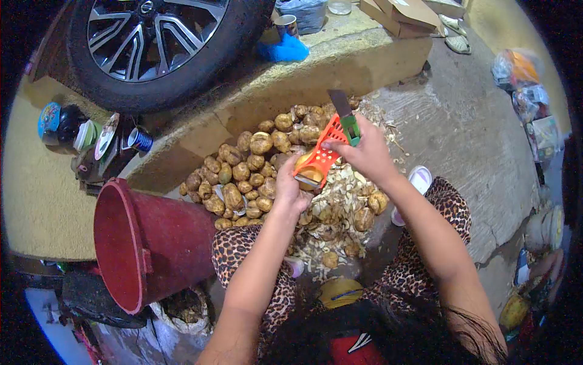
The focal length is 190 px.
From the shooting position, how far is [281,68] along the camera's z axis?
20.91 inches

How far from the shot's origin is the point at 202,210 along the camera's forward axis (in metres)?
0.70

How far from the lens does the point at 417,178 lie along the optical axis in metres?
0.61

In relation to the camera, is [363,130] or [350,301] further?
[350,301]

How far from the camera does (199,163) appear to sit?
80.0 cm

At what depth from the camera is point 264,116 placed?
0.70 metres

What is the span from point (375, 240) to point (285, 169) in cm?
58.9

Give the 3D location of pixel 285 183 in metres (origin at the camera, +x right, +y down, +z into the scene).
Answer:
(-0.008, 0.004, 0.313)

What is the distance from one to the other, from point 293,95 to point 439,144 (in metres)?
0.67

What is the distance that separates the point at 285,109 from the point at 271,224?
1.739 ft

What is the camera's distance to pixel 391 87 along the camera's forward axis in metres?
0.74

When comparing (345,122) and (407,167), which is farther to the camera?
(407,167)

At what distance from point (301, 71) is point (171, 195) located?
0.88 meters

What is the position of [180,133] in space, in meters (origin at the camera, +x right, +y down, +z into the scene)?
(-0.408, -0.176, 0.595)

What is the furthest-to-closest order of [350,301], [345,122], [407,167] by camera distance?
[407,167] > [350,301] > [345,122]

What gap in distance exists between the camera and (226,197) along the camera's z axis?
71.7 centimetres

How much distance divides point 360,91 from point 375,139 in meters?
0.65

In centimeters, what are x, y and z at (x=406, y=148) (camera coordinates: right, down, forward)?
(49.8, -14.1, 69.0)

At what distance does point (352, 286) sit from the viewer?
578 mm

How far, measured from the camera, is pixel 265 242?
297mm

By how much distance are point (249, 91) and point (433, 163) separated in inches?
31.00

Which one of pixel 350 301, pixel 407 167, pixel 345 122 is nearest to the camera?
pixel 345 122

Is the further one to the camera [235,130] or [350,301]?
[235,130]
